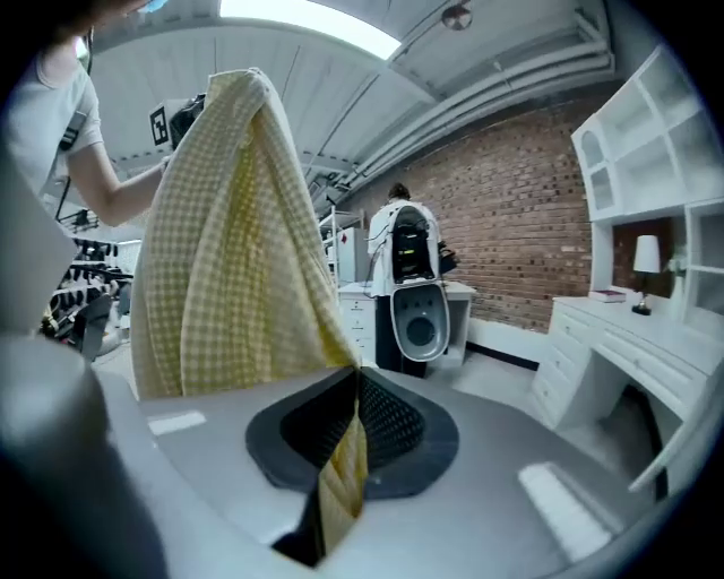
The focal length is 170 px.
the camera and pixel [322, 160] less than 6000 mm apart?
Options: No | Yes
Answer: Yes
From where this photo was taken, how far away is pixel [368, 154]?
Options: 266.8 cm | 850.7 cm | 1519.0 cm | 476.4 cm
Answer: 266.8 cm
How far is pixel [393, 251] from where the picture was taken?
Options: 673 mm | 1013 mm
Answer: 1013 mm
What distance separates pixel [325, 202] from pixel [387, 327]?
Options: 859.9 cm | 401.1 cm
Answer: 401.1 cm
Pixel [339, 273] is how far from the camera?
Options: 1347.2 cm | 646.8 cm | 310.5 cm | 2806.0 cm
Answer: 310.5 cm
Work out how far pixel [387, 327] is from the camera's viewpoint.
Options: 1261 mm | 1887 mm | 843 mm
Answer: 1261 mm
